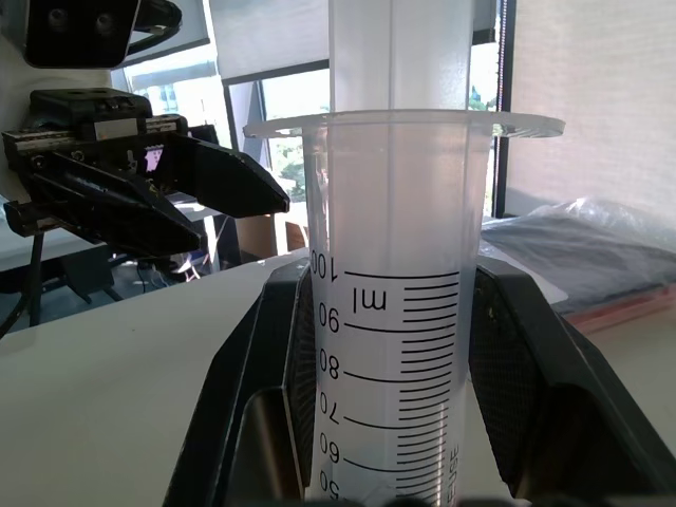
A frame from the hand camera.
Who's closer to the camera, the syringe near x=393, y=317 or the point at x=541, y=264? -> Between the syringe near x=393, y=317 and the point at x=541, y=264, the lens is nearest to the syringe near x=393, y=317.
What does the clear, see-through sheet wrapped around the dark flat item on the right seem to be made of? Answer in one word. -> Plastic
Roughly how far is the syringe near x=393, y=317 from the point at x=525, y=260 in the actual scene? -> The estimated distance from the point at x=525, y=260 to the syringe near x=393, y=317 is 419 millimetres.
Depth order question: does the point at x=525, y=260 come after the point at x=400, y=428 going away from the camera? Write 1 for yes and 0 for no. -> 1
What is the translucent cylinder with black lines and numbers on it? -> A large syringe
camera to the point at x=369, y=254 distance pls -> From the viewpoint of this photo, the point at x=369, y=254 is 75 millimetres away.
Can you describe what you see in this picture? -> Black gripper fingers are around a large translucent syringe marked in ml, with another black robot gripper to the left, a white tabletop below, and windows with blinds in the background.
